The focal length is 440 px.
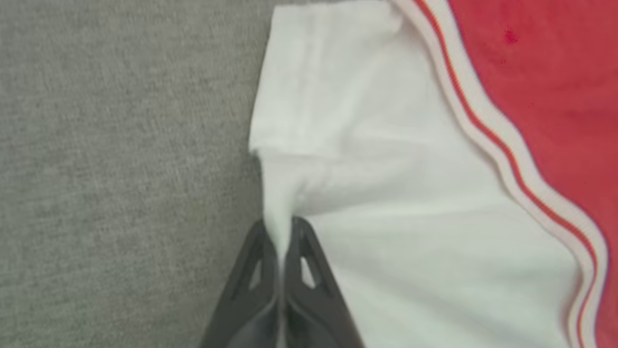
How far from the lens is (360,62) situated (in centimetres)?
15.6

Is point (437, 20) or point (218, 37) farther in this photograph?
point (437, 20)

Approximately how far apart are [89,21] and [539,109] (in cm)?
16.0

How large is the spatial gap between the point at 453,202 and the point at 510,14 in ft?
0.27

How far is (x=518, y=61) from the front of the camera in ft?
0.58

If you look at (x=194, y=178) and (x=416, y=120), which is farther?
(x=416, y=120)

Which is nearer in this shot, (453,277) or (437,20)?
(453,277)

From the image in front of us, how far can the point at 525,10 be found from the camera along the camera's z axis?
186 mm

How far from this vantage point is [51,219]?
0.11 metres

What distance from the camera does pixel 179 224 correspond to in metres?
0.12

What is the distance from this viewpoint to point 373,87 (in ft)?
0.51

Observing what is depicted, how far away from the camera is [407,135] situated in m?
0.15

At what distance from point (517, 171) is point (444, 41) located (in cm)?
5.3

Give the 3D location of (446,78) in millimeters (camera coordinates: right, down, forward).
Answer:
(48, -34, 164)

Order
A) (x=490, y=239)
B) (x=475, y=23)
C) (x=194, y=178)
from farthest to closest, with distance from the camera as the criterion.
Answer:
(x=475, y=23)
(x=490, y=239)
(x=194, y=178)

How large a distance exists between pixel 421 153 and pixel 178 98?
8.0 centimetres

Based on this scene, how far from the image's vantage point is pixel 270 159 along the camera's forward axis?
5.16 inches

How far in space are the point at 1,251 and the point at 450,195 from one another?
0.14m

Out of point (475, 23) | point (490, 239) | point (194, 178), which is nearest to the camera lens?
point (194, 178)

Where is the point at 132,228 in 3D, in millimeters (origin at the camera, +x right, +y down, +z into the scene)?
(-49, 15, 118)

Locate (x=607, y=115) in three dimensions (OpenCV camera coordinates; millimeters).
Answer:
(116, -23, 183)

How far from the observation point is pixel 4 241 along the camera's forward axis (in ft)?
0.35

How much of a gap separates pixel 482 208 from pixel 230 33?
103mm
